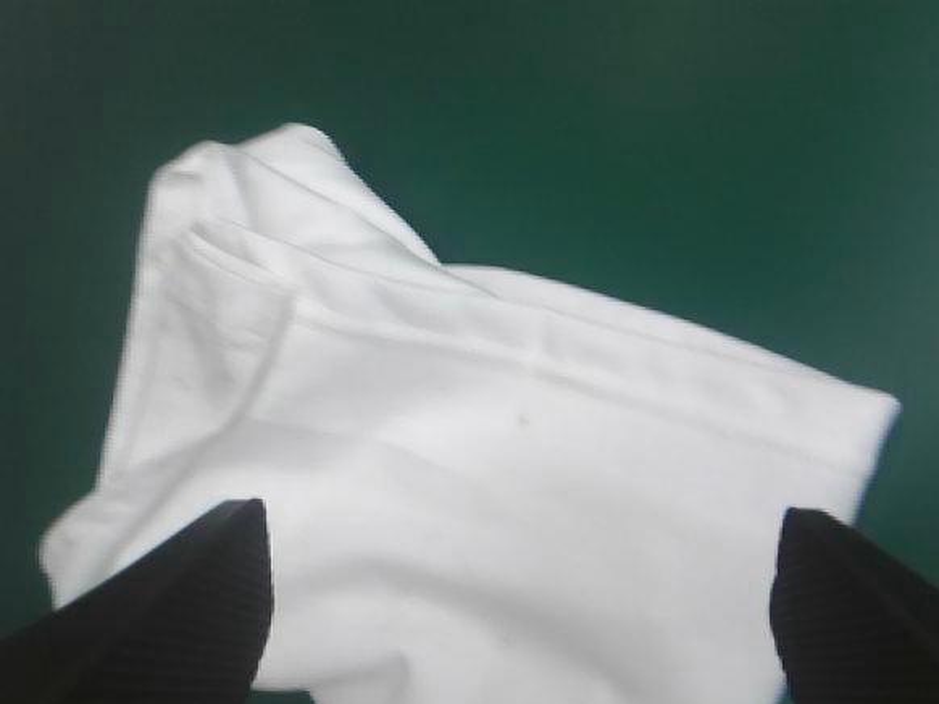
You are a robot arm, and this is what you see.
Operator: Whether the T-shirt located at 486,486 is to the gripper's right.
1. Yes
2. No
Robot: 2.
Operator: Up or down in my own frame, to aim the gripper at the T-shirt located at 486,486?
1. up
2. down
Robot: 2.
